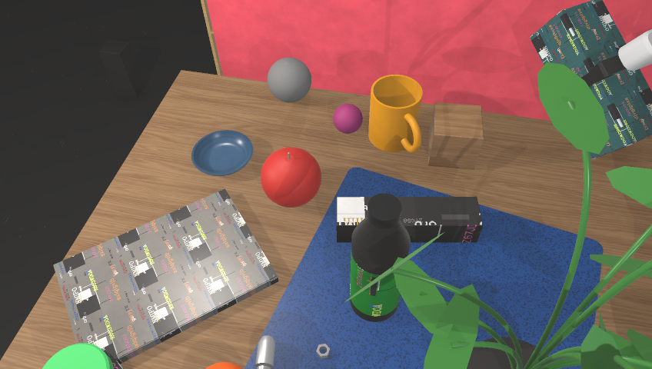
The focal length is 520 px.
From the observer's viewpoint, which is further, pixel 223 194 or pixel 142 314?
pixel 223 194

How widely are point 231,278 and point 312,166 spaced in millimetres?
165

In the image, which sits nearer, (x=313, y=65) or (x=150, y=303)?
(x=150, y=303)

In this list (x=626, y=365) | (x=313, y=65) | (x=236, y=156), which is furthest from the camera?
(x=313, y=65)

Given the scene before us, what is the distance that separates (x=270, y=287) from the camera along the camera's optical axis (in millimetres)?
609

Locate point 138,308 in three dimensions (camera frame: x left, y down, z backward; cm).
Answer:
(20.9, 13.8, -58.2)

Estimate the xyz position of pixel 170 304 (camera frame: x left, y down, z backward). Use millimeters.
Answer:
(174, 134, -585)

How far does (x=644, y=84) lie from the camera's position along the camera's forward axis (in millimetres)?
677

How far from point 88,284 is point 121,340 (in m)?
0.087

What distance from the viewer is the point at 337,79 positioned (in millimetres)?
1012

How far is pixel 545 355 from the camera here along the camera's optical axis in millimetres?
386

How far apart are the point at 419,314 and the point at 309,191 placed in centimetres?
29.2

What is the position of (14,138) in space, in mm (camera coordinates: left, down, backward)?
(1242, -182, -2085)

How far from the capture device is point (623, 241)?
0.638m

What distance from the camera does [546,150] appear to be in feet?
2.411

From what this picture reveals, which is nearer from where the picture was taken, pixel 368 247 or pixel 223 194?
pixel 368 247

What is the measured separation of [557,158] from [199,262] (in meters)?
0.498

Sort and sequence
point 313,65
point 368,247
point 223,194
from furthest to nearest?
point 313,65 → point 223,194 → point 368,247

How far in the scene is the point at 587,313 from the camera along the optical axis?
0.330m

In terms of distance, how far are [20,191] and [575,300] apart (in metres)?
1.928

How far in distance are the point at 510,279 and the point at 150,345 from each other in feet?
1.347

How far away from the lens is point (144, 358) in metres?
0.559

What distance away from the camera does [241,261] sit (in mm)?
617
